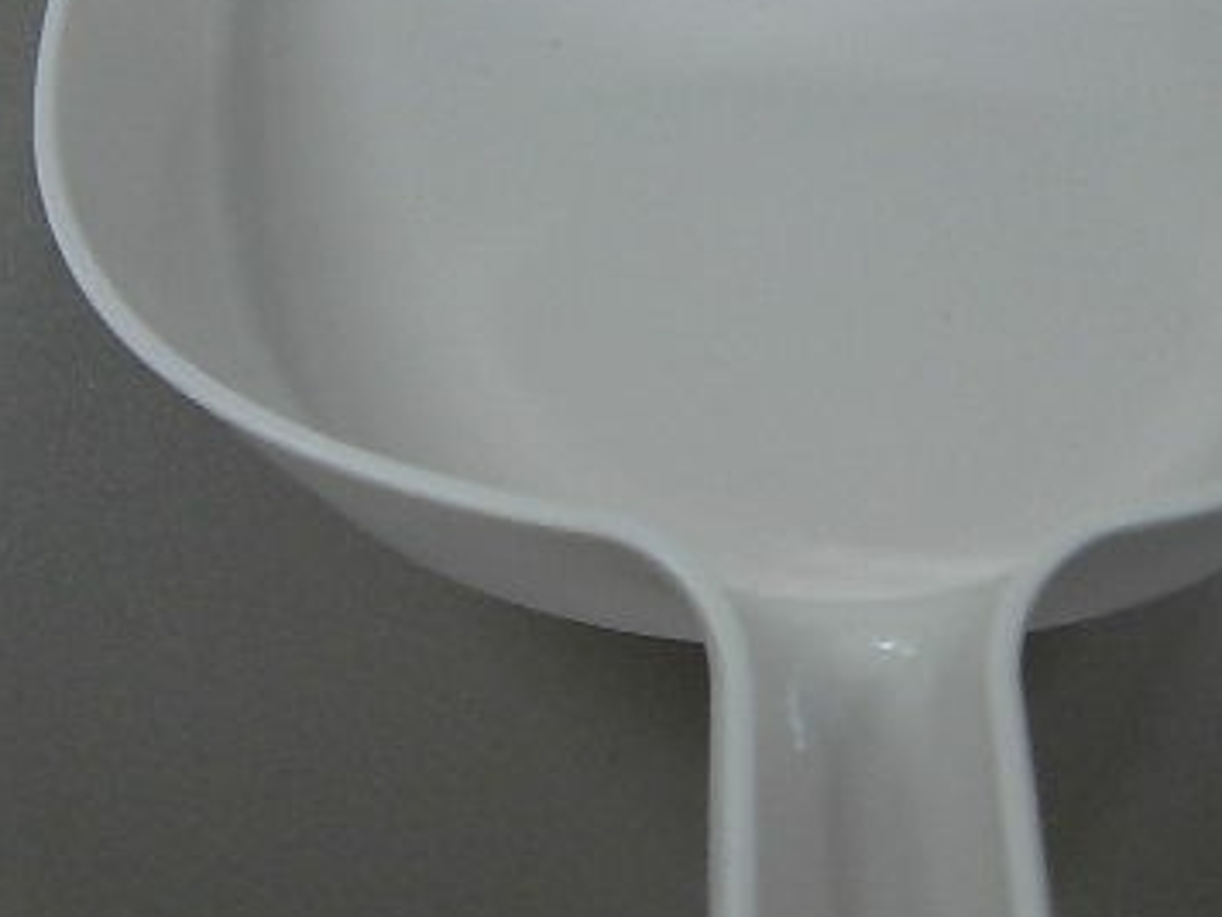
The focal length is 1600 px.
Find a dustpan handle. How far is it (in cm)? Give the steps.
Location: (877, 832)
Opposite edges: (715, 815), (1034, 815)
Apparent size = 1034 − 715 = 319 px
True size ≈ 2.9 cm
Distance from the camera = focal length × true size ÷ apparent size = 1600 × 2.9 ÷ 319 = 14.5 cm
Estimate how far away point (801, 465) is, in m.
0.272
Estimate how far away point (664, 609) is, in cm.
17.3
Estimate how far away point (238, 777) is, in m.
0.270
